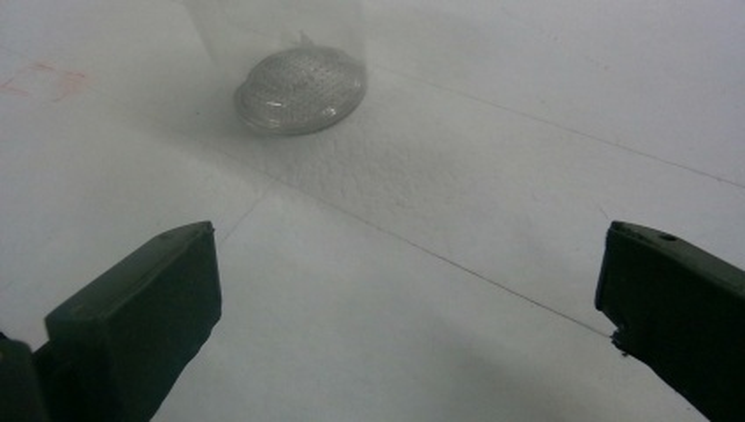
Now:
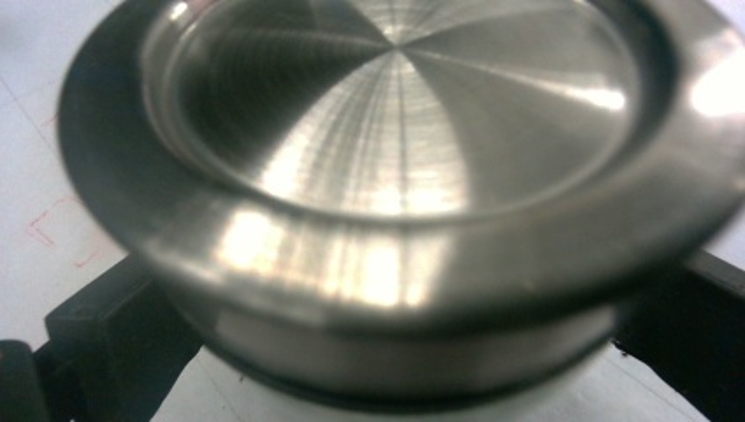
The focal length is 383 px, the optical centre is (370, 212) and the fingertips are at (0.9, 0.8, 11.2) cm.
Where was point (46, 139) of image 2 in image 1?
out of view
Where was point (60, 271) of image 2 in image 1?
[41, 106]
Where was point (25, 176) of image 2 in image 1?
out of view
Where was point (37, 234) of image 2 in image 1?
[11, 91]
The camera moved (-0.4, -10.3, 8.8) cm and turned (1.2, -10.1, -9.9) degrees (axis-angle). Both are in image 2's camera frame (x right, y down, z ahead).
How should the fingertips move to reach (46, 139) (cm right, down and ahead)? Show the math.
In image 1: out of view, so can't triangulate
Depth by eye ≈ 21.0 cm
Right of the camera ≈ -18.0 cm
Down from the camera ≈ -4.0 cm
Offset = (right, down, depth) − fingertips = (-18.0, -4.0, 21.0) − (0.9, 0.8, 11.2) = (-18.9, -4.8, 9.8) cm
Would the fingertips close on that exact spot? no
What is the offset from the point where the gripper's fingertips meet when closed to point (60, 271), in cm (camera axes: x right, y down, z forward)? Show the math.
In image 1: (41, 106)
Lens distortion: small
With the camera's turn undone = (41, 106) rotated by (-1.2, 10.1, 9.9) degrees = (164, 83)
Parallax in y = 83 − 271 = -188 px
Pixels from centre = 83 − 212 = -129 px
Depth = (focal length × move down − pixels from centre × move ahead) / parallax = (383 × (-10.3) − (-129) × 8.8) / (-188) = (-3944.9 − (-1135.2)) / (-188) = -2809.7 / (-188) = 14.9 cm
Right of the camera = (x − centre x) × depth / focal length = (60 − 370) × 14.9 / 383 = -12.1 cm
Down from the camera = (y − centre y) × depth / focal length = (271 − 212) × 14.9 / 383 = 2.3 cm
Offset = (right, down, depth) − fingertips = (-12.1, 2.3, 14.9) − (0.9, 0.8, 11.2) = (-13.0, 1.5, 3.7) cm
Would the fingertips close on that exact spot? no
